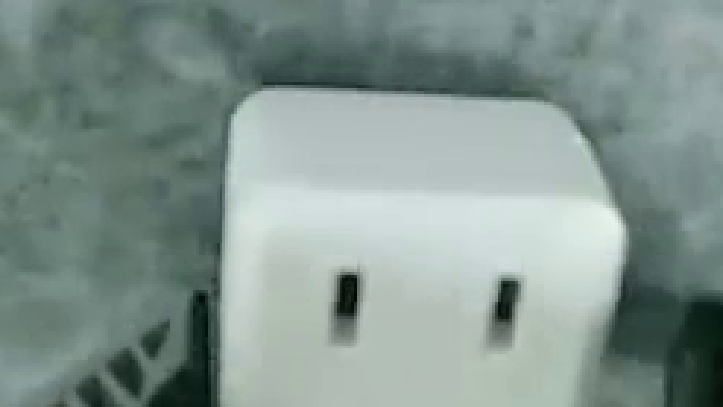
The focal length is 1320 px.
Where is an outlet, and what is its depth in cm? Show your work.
Position in the image: (420, 244)
Edge pixels: (217, 377), (580, 393)
Size in the image = √((580 - 217)² + (393 - 377)²) = 363 px
Actual size ≈ 2.9 cm
Depth = focal length × actual size / size in the image = 1320 × 2.9 / 363 = 10.5 cm
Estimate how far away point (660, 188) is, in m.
0.120
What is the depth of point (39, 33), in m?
0.109
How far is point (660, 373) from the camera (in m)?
0.131
